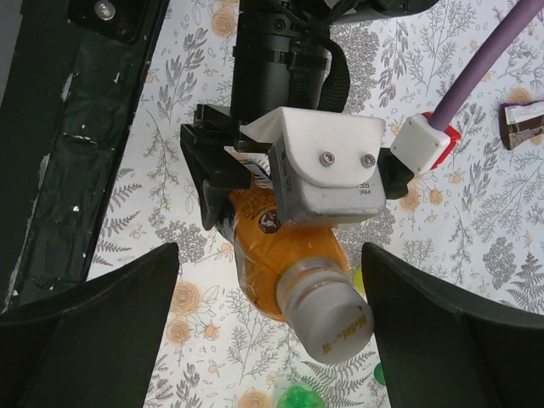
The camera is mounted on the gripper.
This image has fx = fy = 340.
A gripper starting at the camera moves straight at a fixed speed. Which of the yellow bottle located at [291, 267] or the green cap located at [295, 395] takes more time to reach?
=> The green cap.
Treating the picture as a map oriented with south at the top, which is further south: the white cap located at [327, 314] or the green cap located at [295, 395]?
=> The white cap.
